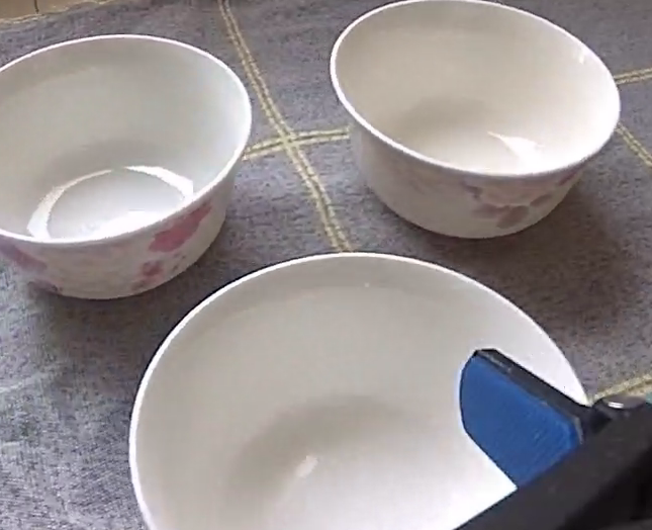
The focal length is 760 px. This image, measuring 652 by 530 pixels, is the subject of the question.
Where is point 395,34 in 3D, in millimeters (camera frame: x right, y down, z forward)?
(30, -93, 297)

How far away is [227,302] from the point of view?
7.58 inches

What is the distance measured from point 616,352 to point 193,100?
18.0 cm

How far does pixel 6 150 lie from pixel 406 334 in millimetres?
160

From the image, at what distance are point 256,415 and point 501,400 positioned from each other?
0.090 m

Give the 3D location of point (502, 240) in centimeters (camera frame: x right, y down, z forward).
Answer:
(6.8, -0.8, 28.5)

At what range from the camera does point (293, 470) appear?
0.215 meters

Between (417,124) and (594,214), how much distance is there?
8.3 cm

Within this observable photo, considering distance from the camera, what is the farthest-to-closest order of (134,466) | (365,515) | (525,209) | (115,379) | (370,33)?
1. (370,33)
2. (525,209)
3. (115,379)
4. (365,515)
5. (134,466)

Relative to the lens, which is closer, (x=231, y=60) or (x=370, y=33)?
(x=370, y=33)

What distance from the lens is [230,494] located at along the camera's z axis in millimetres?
194

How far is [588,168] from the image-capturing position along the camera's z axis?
315 mm

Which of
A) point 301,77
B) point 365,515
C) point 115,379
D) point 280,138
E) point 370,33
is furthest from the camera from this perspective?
point 301,77

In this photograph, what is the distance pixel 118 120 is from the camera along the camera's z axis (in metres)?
0.283

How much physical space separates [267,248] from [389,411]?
88 millimetres

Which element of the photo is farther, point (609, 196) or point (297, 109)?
point (297, 109)

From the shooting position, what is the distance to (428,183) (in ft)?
0.808

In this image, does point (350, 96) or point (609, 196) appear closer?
point (350, 96)

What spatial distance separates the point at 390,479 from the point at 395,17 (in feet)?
0.594

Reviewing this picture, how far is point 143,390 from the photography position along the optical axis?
0.170 m

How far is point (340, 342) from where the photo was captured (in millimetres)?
211

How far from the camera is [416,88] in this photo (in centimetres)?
30.8

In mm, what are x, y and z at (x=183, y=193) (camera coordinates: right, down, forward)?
(-54, -27, 283)
